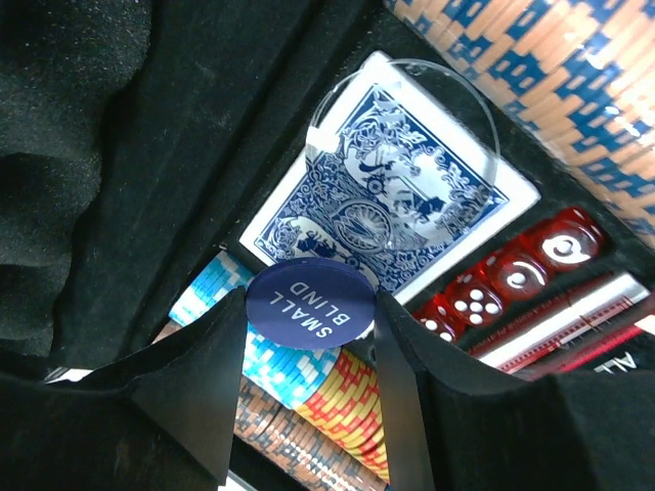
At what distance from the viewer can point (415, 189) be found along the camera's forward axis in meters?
0.126

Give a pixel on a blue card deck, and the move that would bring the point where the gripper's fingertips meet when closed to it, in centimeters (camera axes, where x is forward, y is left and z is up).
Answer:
[409, 205], offset (-2.0, -3.2, 3.3)

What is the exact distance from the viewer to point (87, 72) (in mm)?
100

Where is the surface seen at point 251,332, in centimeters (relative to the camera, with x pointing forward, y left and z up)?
(16.3, 3.2, -3.4)

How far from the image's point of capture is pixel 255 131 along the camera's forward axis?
0.400ft

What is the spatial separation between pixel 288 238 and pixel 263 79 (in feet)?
0.216

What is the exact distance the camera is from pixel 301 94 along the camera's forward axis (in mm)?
113

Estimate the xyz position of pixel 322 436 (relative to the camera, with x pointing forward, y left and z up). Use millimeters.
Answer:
(197, 4, -92)

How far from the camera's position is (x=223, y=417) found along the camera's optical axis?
0.106 meters

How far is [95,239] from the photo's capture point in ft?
0.490

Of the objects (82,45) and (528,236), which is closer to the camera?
(82,45)

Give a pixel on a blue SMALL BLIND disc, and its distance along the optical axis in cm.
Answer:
(307, 295), 14.0 cm

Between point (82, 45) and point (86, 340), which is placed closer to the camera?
point (82, 45)

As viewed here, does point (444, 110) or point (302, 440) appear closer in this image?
point (444, 110)

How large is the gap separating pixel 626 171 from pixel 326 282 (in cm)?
8.9

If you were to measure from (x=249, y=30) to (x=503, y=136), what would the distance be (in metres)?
0.075

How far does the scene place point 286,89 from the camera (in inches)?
4.43

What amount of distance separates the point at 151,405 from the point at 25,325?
131 millimetres

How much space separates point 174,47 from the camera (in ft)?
0.327
